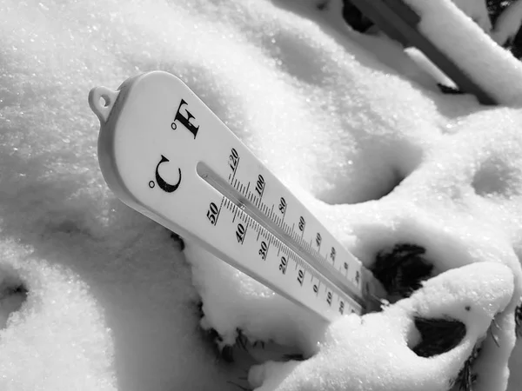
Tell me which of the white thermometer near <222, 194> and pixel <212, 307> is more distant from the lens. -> pixel <212, 307>
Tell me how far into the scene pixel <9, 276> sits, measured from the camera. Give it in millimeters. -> 276
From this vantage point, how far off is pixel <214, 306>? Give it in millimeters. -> 282
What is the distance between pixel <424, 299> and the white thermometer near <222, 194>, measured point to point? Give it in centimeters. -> 11.0
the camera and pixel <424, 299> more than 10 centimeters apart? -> yep
